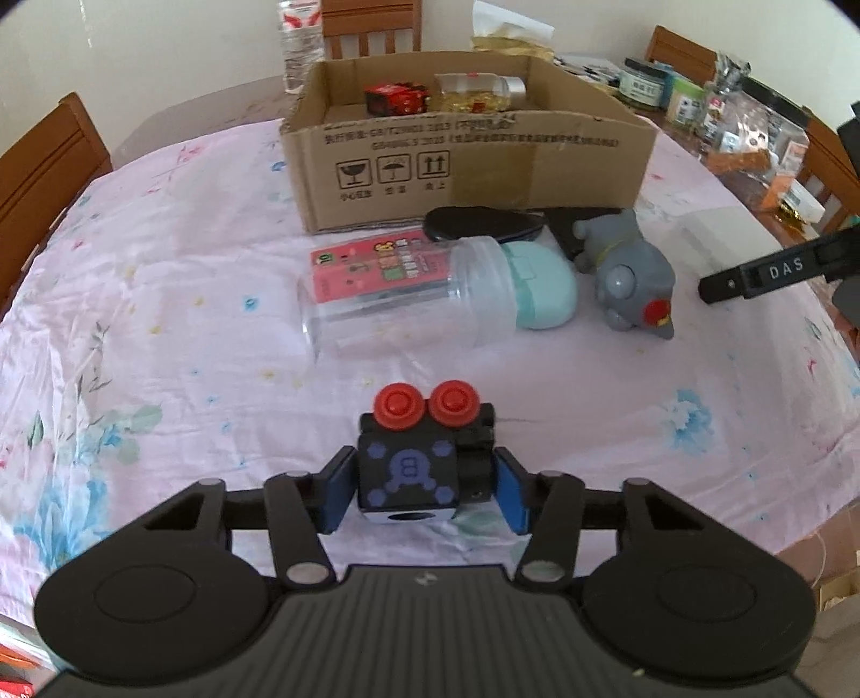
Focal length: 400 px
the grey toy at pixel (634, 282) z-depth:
6.8 in
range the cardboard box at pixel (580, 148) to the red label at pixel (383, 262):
5.9 in
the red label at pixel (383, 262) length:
2.9 in
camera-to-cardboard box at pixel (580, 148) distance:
8.7 in
